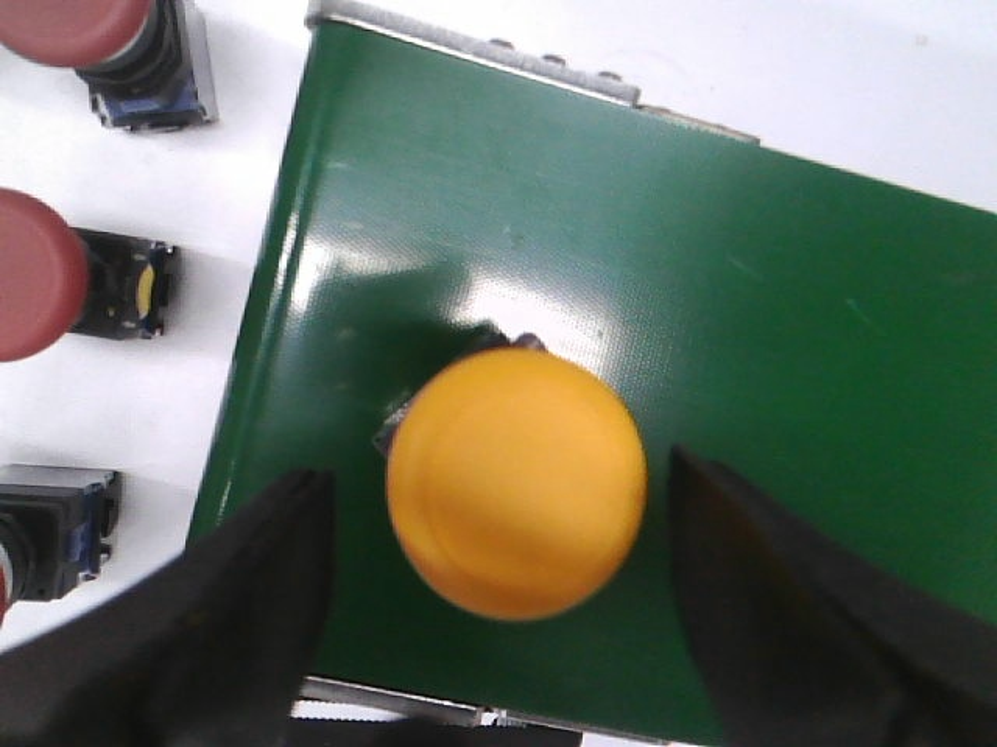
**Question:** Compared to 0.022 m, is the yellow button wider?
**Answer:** yes

